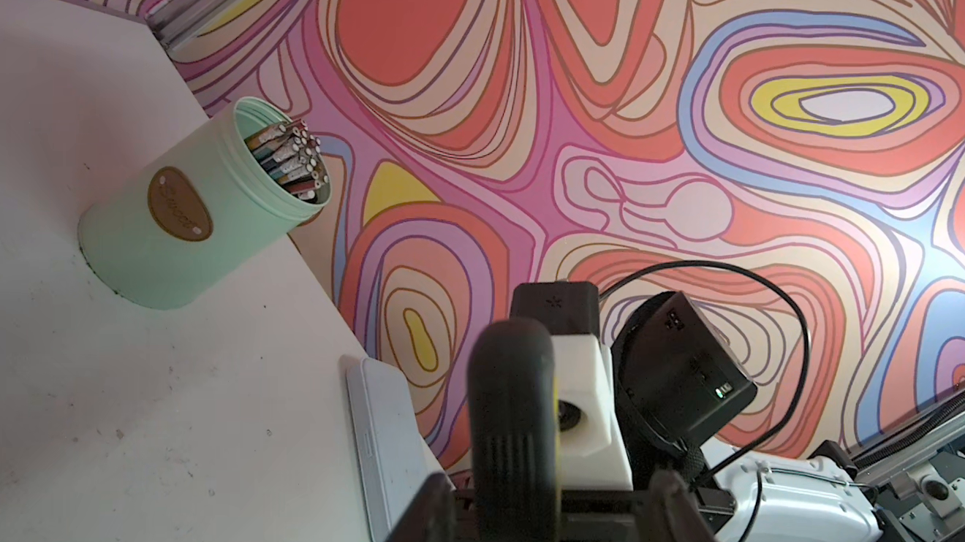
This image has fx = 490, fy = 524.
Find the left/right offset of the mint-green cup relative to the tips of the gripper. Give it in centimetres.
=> Estimate: 26.4 cm to the left.
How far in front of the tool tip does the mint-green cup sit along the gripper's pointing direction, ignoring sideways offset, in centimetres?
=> Estimated 27.5 cm.
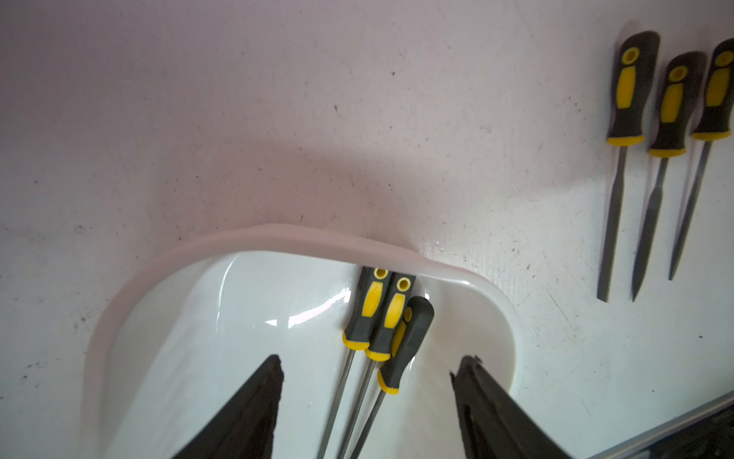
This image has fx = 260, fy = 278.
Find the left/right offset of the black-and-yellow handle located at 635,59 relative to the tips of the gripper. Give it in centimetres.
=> Estimate: 16.4 cm to the right.
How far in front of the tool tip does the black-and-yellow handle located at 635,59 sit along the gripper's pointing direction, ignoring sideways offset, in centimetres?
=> Estimated 12.0 cm.
